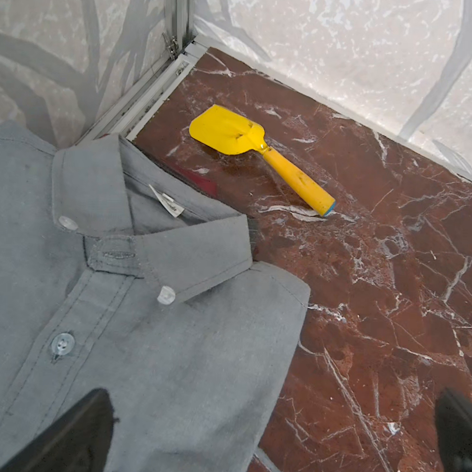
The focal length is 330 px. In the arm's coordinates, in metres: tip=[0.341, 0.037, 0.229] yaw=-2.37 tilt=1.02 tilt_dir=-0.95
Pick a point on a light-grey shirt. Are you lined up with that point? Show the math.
Light-grey shirt: pixel (39, 288)
Spot straight below the gripper: (217, 424)
Error right in the image ≈ -0.120 m
Error up in the image ≈ 0.069 m
Image right, in the arm's axes = (cos(yaw), sin(yaw)) = (cos(-2.37), sin(-2.37)) = (-0.717, -0.697)
Image up, in the arm's axes = (-sin(yaw), cos(yaw)) = (0.697, -0.717)
Move = error right × image right + error up × image up = -0.120 × (-0.717, -0.697) + 0.069 × (0.697, -0.717) = (0.134, 0.034) m
Goal = tip + move = (0.341, 0.037) + (0.134, 0.034) = (0.475, 0.071) m
Length of the move = √(0.134² + 0.034²) = 0.138 m
Lined up (within 0.02 m)? 0.138 ≥ 0.02, so no
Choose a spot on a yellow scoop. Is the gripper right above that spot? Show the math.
Yellow scoop: pixel (220, 129)
Spot straight below the gripper: (217, 424)
Error right in the image ≈ -0.016 m
Error up in the image ≈ 0.293 m
Image right, in the arm's axes = (cos(yaw), sin(yaw)) = (cos(-2.37), sin(-2.37)) = (-0.717, -0.697)
Image up, in the arm's axes = (-sin(yaw), cos(yaw)) = (0.697, -0.717)
Move = error right × image right + error up × image up = -0.016 × (-0.717, -0.697) + 0.293 × (0.697, -0.717) = (0.216, -0.199) m
Goal = tip + move = (0.341, 0.037) + (0.216, -0.199) = (0.557, -0.162) m
Length of the move = √(0.216² + (-0.199)²) = 0.294 m
Lined up (within 0.02 m)? 0.294 ≥ 0.02, so no
